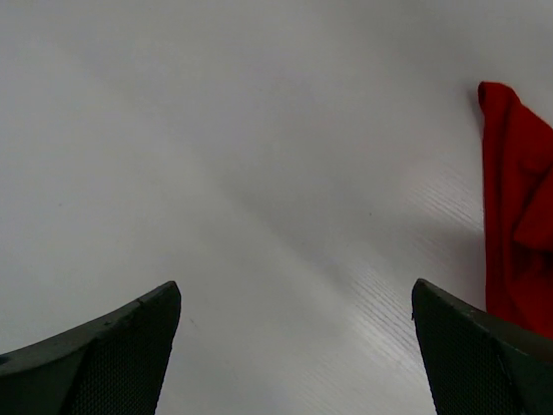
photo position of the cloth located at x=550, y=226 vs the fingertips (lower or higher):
higher
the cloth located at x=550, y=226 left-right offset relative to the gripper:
right by 22.3 centimetres
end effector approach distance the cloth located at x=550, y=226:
14.6 centimetres
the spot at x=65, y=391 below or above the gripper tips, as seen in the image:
below
